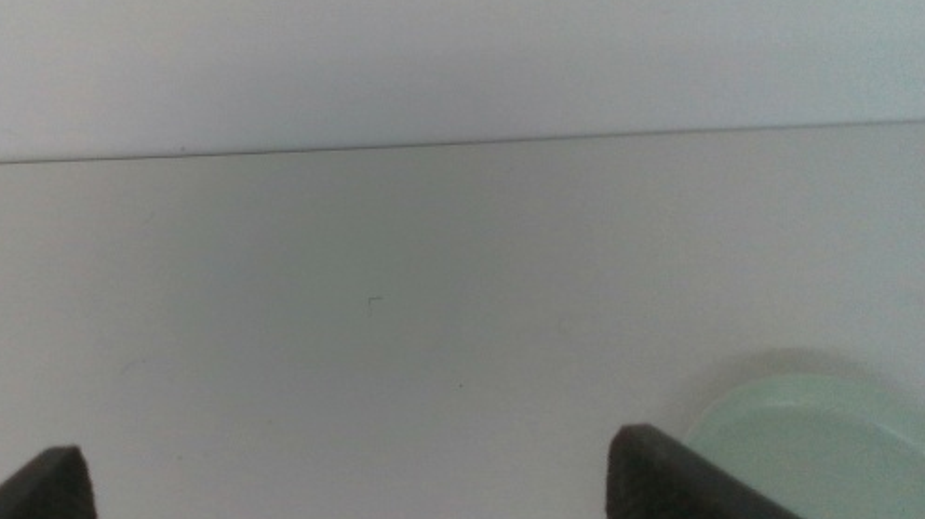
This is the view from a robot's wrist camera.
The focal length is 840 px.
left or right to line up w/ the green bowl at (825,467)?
Right, that's it.
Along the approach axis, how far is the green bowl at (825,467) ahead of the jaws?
28.6 cm ahead.
